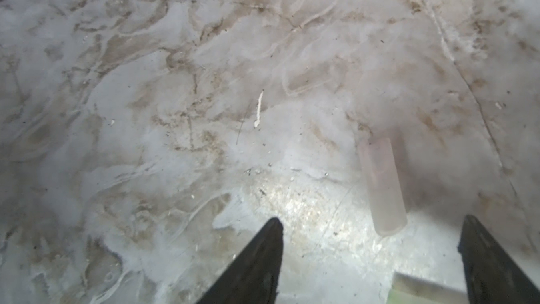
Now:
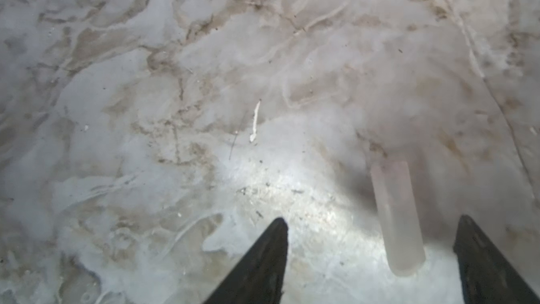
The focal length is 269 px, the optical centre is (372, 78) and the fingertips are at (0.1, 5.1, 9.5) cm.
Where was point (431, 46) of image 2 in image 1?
[408, 36]
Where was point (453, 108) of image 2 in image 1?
[429, 89]
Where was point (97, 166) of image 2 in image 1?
[121, 155]
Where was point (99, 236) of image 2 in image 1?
[122, 219]
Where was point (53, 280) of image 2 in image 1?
[80, 263]
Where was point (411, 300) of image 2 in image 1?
[396, 263]
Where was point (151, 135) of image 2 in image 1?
[169, 125]
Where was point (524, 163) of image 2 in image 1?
[491, 134]
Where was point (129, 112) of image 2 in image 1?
[149, 106]
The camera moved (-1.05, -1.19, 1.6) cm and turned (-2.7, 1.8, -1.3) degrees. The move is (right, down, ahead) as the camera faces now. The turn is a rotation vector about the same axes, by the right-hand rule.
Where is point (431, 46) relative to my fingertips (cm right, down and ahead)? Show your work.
Same point in image 1: (408, 36)
Lens distortion: small
Without the rotation = (408, 36) rotated by (2.7, -1.8, 1.3) degrees = (401, 24)
Parallax in x = 401 - 431 = -30 px
Pixels from centre = 401 - 372 = 29 px
Depth = (focal length * move right - pixels from centre * move ahead) / parallax = (269 * (-1.05) - 29 * 1.6) / (-30) = (-282.45 - 46.4) / (-30) = -328.85 / (-30) = 11.0 cm
Right of the camera = (x - centre x) * depth / focal length = (431 - 372) * 11.0 / 269 = 2.4 cm
Down from the camera = (y - centre y) * depth / focal length = (46 - 78) * 11.0 / 269 = -1.3 cm
From the fingertips = (right, down, depth) - fingertips = (2.4, -1.3, 11.0) - (0.1, 5.1, 9.5) = (2.3, -6.4, 1.5) cm
Would the fingertips close on that exact spot? no
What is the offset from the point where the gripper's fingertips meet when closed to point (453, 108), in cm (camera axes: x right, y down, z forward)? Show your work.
Same point in image 1: (429, 89)
Lens distortion: small
Without the rotation = (429, 89) rotated by (2.7, -1.8, 1.3) degrees = (420, 77)
Parallax in x = 420 - 453 = -33 px
Pixels from centre = 420 - 372 = 48 px
Depth = (focal length * move right - pixels from centre * move ahead) / parallax = (269 * (-1.05) - 48 * 1.6) / (-33) = (-282.45 - 76.8) / (-33) = -359.25 / (-33) = 10.9 cm
Right of the camera = (x - centre x) * depth / focal length = (453 - 372) * 10.9 / 269 = 3.3 cm
Down from the camera = (y - centre y) * depth / focal length = (108 - 78) * 10.9 / 269 = 1.2 cm
From the fingertips = (right, down, depth) - fingertips = (3.3, 1.2, 10.9) - (0.1, 5.1, 9.5) = (3.2, -3.9, 1.4) cm
Would the fingertips close on that exact spot? no
